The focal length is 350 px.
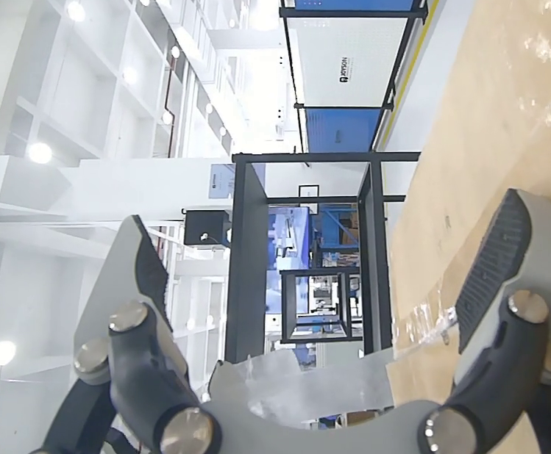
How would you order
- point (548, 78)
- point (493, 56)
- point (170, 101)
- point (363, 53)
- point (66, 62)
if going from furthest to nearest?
point (170, 101) → point (66, 62) → point (363, 53) → point (493, 56) → point (548, 78)

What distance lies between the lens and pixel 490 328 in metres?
0.072

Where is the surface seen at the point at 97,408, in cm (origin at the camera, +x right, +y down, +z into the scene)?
(-3.7, 3.8, 8.5)

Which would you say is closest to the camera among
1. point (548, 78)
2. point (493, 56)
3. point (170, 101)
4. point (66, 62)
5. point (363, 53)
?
point (548, 78)

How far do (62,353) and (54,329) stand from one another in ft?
0.933

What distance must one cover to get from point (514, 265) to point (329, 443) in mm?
53

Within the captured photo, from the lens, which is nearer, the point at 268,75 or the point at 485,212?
the point at 485,212

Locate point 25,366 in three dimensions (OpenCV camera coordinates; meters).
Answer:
(-2.246, 1.263, 3.688)

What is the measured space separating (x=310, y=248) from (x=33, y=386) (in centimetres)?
285.5

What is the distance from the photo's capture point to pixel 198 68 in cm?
563.7

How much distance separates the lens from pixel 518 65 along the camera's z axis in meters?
0.095

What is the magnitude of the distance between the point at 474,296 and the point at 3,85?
3.853 m

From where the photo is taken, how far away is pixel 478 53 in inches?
4.77

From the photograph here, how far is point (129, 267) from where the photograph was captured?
0.339 feet

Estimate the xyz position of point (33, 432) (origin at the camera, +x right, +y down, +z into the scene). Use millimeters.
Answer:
(-2213, 1888, 3774)

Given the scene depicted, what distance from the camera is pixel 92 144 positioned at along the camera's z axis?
4.354 m

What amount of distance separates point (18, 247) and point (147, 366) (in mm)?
4179

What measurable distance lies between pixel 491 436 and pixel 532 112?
83 mm

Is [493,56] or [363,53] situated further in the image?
[363,53]

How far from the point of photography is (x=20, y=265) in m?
3.602

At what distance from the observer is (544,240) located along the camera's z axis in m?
0.072

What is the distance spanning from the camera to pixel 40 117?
3637 millimetres

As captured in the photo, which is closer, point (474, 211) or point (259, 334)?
point (474, 211)
